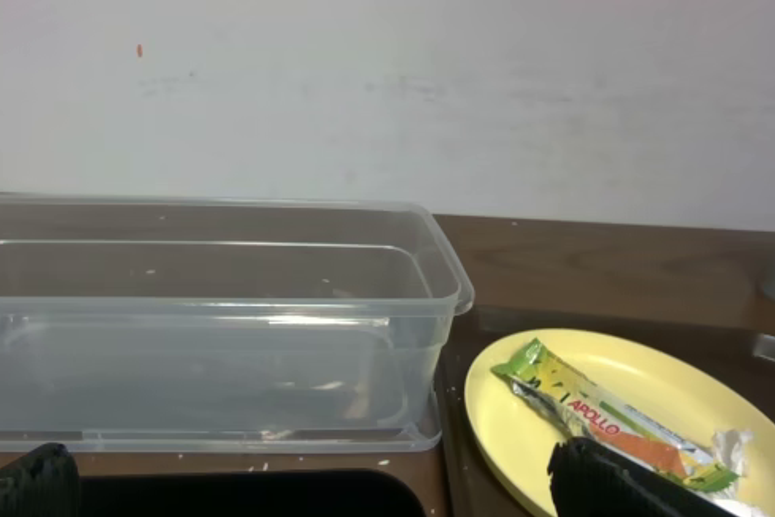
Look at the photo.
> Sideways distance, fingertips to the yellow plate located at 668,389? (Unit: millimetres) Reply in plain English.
To be in line with the yellow plate located at 668,389, the fingertips should slide 241mm to the right.
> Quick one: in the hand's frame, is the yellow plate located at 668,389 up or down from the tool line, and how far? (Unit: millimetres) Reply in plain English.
In the gripper frame, the vertical correction needed to align with the yellow plate located at 668,389 is 142mm down.
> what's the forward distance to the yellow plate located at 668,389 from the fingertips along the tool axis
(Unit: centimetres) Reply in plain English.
The forward offset of the yellow plate located at 668,389 from the gripper's fingertips along the tool axis is 21cm.
